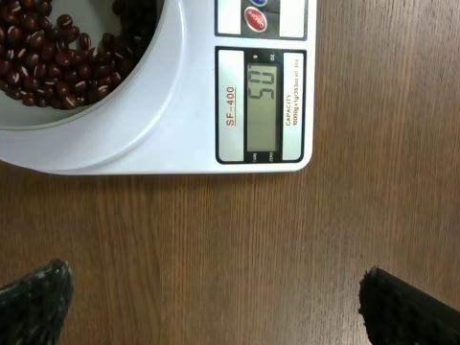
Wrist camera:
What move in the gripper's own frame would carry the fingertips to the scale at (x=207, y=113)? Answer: 0.8 cm to the left; 2.3 cm up; 10.9 cm forward
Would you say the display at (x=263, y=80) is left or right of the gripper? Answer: right
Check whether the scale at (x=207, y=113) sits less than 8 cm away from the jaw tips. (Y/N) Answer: N
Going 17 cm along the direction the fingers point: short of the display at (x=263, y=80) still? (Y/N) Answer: N
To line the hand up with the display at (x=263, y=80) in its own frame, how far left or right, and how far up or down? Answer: 2.5 cm to the right; 4.0 cm up
